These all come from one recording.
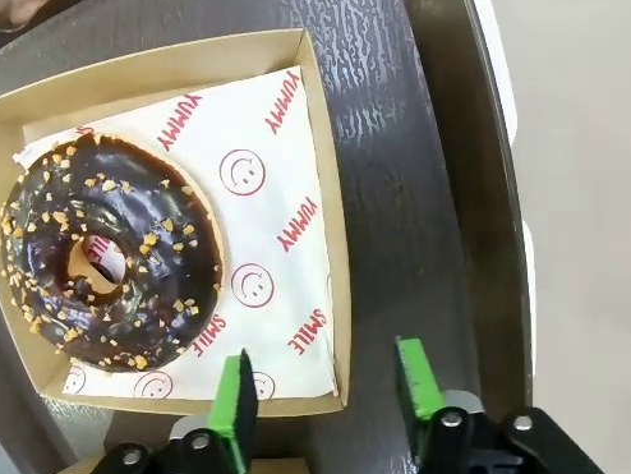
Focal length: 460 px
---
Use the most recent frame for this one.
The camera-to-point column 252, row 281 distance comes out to 164 mm.
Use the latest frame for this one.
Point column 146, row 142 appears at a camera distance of 154 mm.
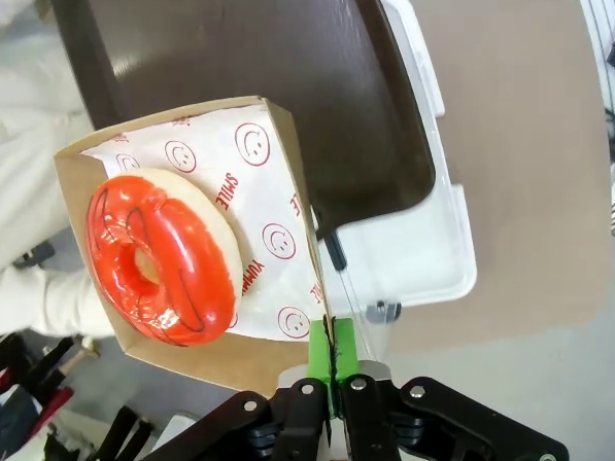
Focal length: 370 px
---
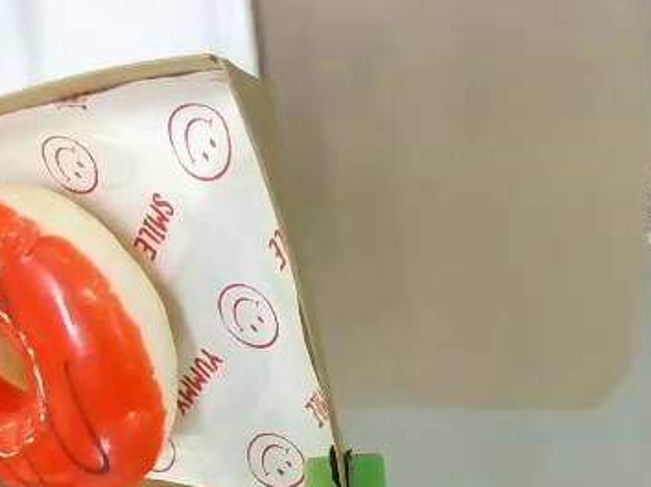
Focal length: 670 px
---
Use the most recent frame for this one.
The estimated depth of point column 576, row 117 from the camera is 394 mm.
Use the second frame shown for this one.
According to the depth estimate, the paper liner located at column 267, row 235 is 157 mm from the camera.
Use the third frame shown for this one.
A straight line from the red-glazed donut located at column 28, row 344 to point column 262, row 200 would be 62 mm long.
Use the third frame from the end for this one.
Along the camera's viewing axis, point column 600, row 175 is 370 mm out.
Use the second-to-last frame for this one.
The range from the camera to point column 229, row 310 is 152 mm.
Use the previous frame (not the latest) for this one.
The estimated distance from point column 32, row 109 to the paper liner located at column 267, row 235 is 572 mm.
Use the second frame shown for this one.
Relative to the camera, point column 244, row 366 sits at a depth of 195 mm.
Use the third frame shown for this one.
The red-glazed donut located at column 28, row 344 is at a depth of 139 mm.
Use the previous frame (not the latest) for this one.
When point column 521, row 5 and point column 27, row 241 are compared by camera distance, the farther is point column 27, row 241.
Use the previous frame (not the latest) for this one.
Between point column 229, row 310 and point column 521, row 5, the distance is 494 mm.
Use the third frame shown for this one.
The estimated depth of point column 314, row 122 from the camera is 418 mm.
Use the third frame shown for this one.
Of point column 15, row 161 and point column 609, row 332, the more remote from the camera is point column 609, row 332.
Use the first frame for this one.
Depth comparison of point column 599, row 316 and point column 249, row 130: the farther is point column 599, row 316.
